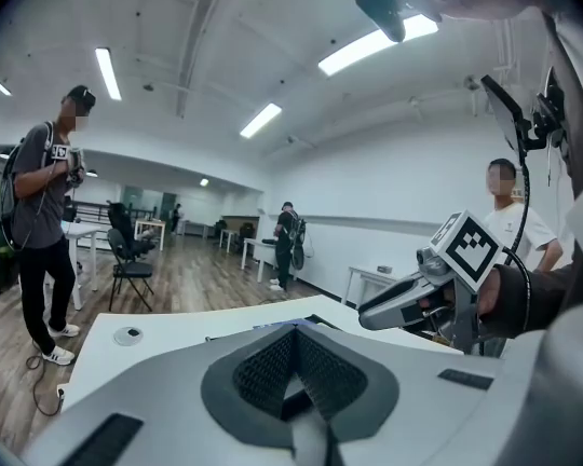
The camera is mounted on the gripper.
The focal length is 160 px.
the surface at (358, 189) depth estimate	2.6 m
camera-to-surface at (299, 181) distance	3.8 m
more remote of the surface at (287, 311) and the surface at (363, 191)	The surface at (363, 191)
the surface at (276, 147) depth (from camera)	4.0 m
depth at the surface at (261, 207)	4.7 m
the surface at (319, 146) depth	3.4 m
